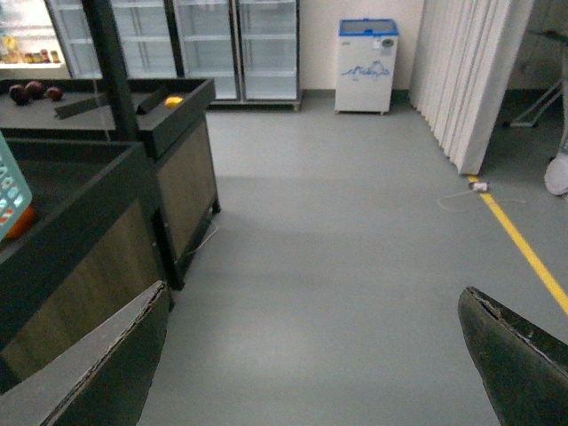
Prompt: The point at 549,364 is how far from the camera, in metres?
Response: Somewhere near 0.070 m.

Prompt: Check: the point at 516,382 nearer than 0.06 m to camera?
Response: no

